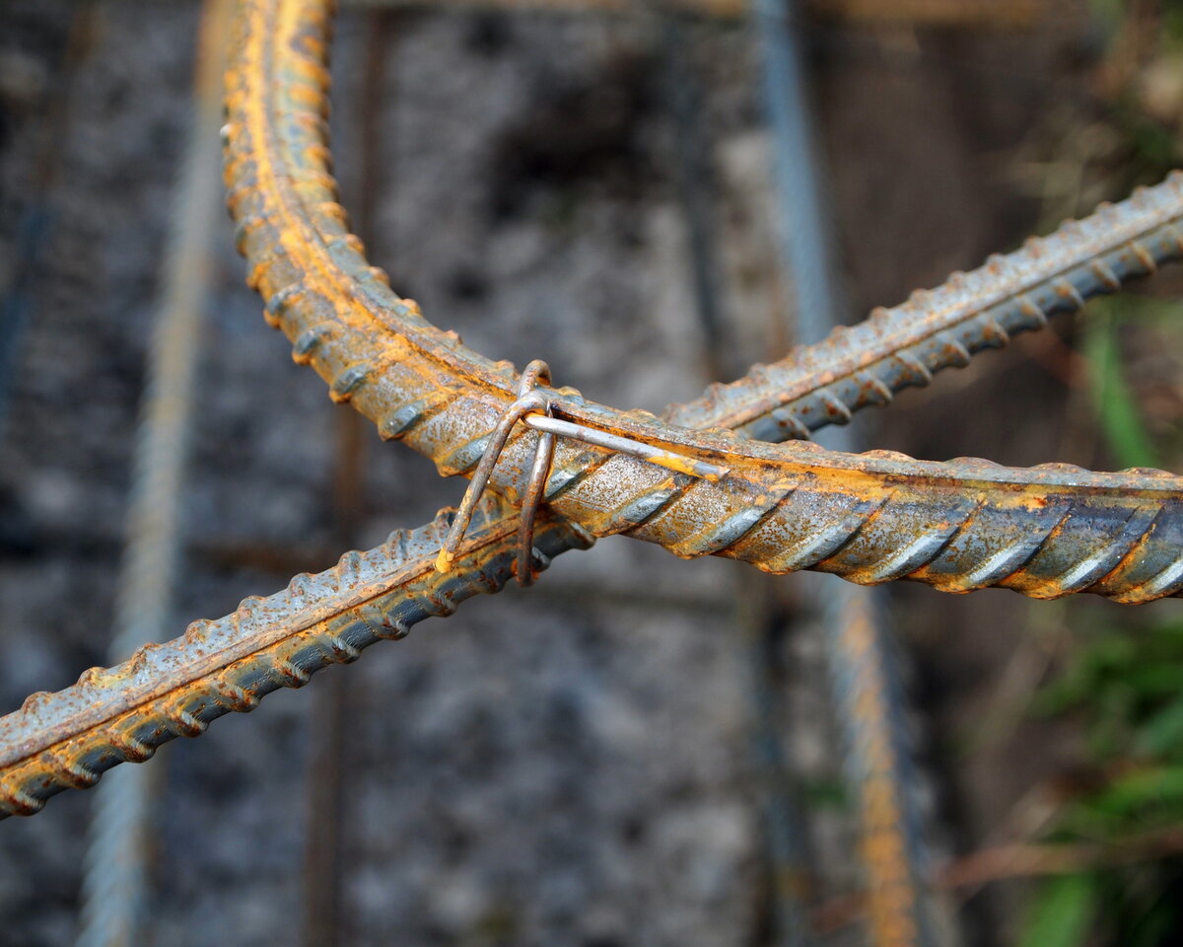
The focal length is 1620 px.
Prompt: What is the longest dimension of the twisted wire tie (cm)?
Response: 3.3 cm.

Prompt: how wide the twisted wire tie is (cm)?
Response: 2.2 cm.

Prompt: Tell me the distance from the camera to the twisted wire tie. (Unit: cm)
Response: 17.8 cm.

